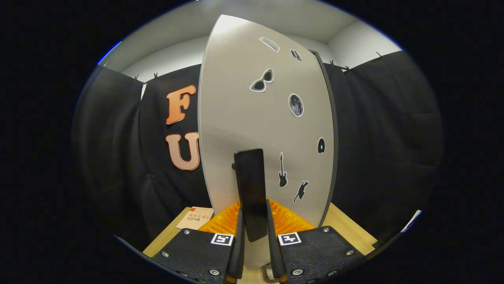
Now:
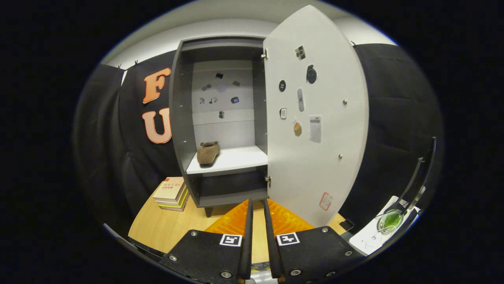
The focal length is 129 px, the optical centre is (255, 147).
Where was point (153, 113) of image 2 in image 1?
[178, 136]
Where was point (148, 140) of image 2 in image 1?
[172, 165]
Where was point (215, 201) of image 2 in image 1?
hidden
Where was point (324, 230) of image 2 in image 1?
on the gripper
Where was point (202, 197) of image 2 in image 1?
hidden
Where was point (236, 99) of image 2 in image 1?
hidden
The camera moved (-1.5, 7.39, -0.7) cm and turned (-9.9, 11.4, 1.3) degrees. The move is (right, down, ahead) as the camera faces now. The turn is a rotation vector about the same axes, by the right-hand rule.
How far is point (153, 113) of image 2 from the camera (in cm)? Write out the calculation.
In image 1: (178, 136)
Lens distortion: too large to triangulate
Estimated depth ~ 62.7 cm
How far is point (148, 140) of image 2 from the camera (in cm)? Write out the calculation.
In image 1: (172, 165)
Lens distortion: too large to triangulate
Estimated depth ~ 66.5 cm
